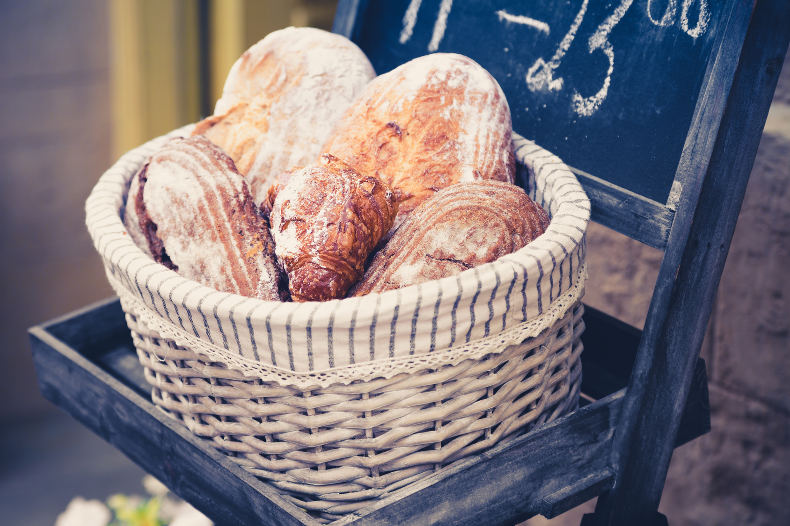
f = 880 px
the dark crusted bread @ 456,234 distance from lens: 68 cm
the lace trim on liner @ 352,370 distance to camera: 61 cm
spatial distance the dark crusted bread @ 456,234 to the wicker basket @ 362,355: 14 cm
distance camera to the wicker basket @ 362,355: 60 cm
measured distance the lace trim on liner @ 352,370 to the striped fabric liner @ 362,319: 4 cm
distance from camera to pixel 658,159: 75 cm
